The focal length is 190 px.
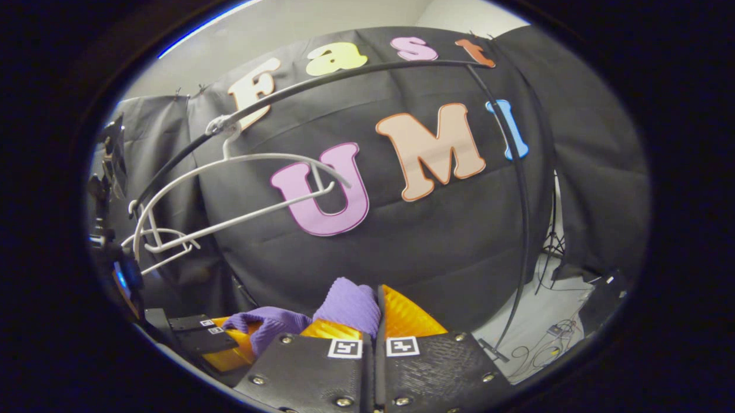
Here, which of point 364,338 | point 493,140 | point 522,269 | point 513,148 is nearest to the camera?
point 364,338

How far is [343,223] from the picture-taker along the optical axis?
600 mm

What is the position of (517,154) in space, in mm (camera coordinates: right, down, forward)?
(252, -102, 231)

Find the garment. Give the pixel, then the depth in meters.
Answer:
(348, 304), 0.099 meters

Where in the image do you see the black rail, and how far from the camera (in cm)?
[357,71], 22.5 cm

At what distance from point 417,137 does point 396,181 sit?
0.168m

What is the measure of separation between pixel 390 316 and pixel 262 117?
71.2cm

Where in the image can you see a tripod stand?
(551, 240)

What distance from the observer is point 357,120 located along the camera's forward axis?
53.0 centimetres

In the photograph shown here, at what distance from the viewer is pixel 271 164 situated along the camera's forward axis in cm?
54.8

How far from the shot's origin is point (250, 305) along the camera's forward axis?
50.5 centimetres

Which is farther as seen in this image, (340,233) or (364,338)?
(340,233)

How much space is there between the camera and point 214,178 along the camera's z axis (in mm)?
486

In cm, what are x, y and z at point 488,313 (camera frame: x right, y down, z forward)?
(62.2, 62.6, 67.1)

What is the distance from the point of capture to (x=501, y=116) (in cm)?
22.1

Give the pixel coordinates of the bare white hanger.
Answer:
(229, 193)

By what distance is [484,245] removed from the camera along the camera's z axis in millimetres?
609

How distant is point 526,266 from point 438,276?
0.376 meters

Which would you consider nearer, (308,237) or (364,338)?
(364,338)

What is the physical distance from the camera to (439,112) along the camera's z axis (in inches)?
20.62

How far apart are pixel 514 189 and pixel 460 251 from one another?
1.194ft
